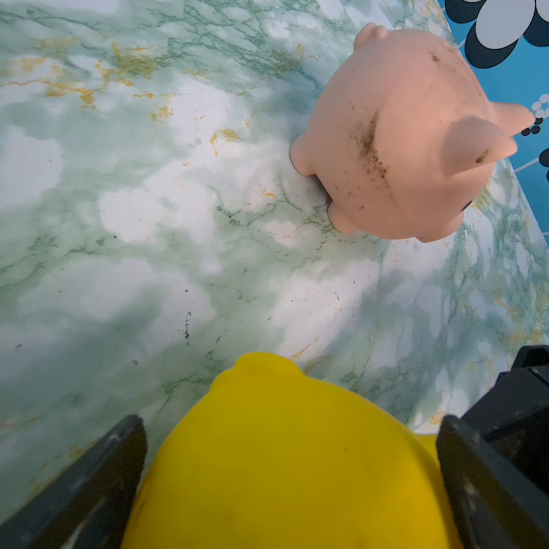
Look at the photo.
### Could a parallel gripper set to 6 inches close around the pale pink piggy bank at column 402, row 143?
Yes

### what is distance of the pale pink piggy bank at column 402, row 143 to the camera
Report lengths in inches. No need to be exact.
6 inches

